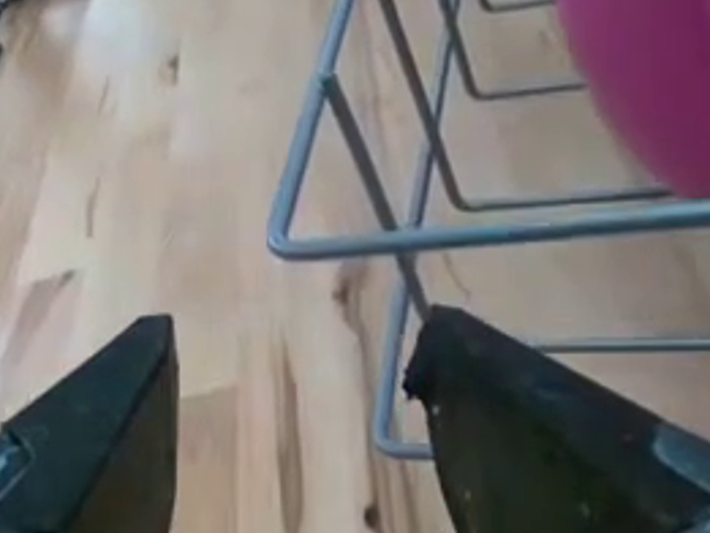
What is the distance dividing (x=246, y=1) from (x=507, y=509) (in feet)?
1.831

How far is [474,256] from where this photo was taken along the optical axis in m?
0.380

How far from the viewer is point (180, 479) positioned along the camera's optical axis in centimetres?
34.4

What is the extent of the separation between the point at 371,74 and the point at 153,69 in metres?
0.168

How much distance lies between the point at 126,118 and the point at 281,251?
39.4 centimetres

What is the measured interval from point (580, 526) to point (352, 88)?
43.0 cm

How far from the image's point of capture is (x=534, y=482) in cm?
8.1

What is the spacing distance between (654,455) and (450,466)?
32 millimetres

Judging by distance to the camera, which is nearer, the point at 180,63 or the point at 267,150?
the point at 267,150

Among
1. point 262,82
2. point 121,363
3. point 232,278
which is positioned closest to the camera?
point 121,363

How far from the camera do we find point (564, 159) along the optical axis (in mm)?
403

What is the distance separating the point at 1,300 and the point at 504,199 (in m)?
0.266

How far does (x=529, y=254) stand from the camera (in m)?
0.373

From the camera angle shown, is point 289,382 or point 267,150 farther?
point 267,150

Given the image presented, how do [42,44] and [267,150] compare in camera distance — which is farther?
[42,44]

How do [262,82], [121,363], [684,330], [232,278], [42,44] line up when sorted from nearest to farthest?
[121,363] < [684,330] < [232,278] < [262,82] < [42,44]

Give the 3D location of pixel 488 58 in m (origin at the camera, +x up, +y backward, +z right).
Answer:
(0.109, -0.469, 0.067)

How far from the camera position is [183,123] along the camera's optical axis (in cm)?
51.8

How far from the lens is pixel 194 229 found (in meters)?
0.446

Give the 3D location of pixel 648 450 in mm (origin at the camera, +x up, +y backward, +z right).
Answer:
(-14, -74, 22)

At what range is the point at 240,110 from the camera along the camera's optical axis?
1.662ft

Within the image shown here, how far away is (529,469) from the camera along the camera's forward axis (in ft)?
0.268

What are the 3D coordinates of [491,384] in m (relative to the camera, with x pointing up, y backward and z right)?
(-0.011, -0.088, 0.013)
